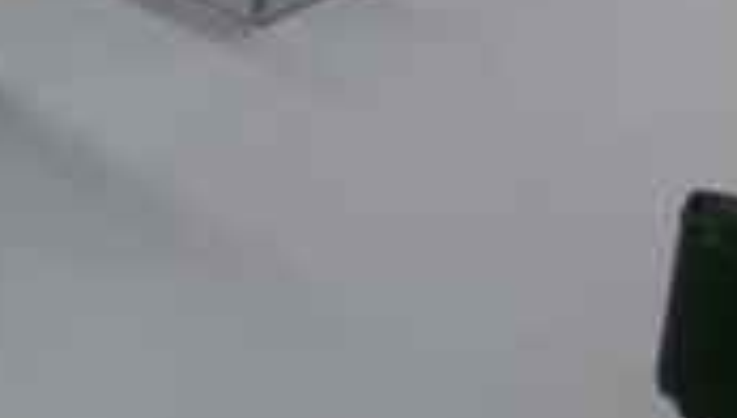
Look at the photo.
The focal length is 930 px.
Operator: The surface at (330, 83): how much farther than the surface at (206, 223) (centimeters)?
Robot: About 5.7 cm
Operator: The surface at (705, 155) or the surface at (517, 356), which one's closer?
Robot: The surface at (517, 356)
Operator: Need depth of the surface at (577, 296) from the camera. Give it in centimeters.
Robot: About 23.7 cm
